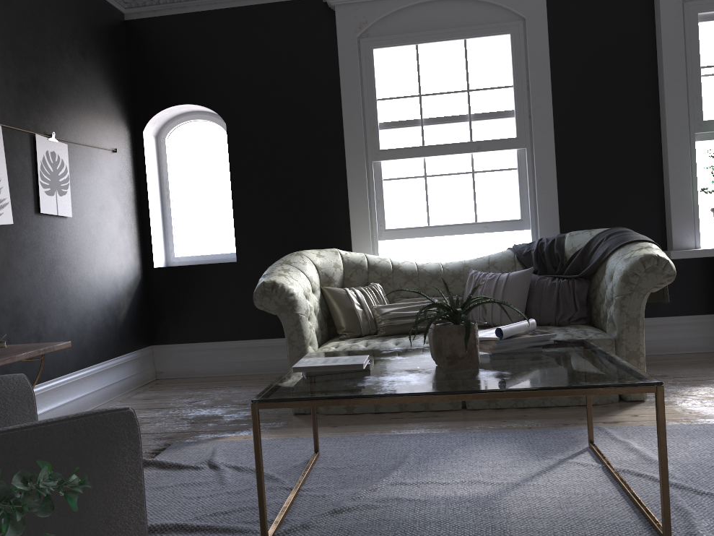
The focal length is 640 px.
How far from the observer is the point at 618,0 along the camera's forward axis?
5632mm

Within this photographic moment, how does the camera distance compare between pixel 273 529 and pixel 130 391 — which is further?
pixel 130 391

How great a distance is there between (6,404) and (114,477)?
710mm

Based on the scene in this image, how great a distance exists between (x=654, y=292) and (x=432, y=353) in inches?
100

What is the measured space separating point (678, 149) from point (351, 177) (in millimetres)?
2820

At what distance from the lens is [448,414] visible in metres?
4.12

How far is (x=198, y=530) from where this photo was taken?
2.56 meters

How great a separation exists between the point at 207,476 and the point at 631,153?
14.8 feet

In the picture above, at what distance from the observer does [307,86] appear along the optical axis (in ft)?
19.6

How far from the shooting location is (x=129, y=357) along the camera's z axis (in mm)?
5742

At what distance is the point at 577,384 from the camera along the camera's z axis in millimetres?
2224

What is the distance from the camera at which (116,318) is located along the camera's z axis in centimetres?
559

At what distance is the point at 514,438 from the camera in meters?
3.50

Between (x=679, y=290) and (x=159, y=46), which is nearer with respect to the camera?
(x=679, y=290)

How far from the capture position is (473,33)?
568 centimetres

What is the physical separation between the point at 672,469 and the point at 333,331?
277cm

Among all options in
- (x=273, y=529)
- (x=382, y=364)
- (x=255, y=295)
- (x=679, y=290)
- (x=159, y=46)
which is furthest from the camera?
(x=159, y=46)

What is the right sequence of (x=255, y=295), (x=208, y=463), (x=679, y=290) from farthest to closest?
1. (x=679, y=290)
2. (x=255, y=295)
3. (x=208, y=463)

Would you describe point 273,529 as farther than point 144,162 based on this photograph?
No

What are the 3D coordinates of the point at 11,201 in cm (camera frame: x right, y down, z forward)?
(-232, -44, 431)

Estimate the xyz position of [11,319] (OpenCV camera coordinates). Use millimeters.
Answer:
(-2277, 341, 4218)

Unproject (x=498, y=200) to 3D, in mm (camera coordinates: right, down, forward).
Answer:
(1274, -607, 5775)

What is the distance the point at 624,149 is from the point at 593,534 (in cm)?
420
